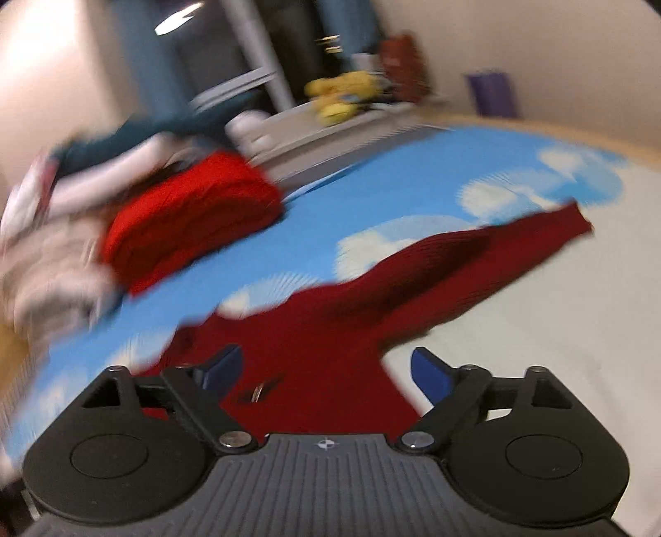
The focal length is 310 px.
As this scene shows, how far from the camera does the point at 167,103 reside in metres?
1.489

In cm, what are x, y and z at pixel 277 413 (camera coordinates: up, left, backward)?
(-15.4, 5.5, -32.6)

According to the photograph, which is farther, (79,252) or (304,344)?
(79,252)

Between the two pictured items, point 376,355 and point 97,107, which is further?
point 97,107

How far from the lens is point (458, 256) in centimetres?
40.8

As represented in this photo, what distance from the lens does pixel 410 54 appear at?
1.175 metres

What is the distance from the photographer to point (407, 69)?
1236mm

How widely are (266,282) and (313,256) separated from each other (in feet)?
0.361

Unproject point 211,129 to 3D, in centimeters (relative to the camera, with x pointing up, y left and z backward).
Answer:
(49.4, 38.4, -90.3)

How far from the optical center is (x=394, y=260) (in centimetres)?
41.4

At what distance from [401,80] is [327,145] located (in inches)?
21.26

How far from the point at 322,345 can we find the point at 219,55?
2215 millimetres

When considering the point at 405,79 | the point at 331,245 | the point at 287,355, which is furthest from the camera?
the point at 405,79

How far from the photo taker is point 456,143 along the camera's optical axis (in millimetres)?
962

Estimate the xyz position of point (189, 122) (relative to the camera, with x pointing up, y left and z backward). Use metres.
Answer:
(0.527, 0.465, -0.883)

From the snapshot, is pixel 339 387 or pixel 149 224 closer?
pixel 339 387

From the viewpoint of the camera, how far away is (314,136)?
4.271ft

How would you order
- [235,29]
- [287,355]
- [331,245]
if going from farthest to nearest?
[235,29] → [331,245] → [287,355]

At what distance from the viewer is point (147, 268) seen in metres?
0.841

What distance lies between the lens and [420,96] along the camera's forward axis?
1.290m

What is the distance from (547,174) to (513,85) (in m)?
0.863

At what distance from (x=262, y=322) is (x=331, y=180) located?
0.715m

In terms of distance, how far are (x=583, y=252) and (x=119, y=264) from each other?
43.57 inches
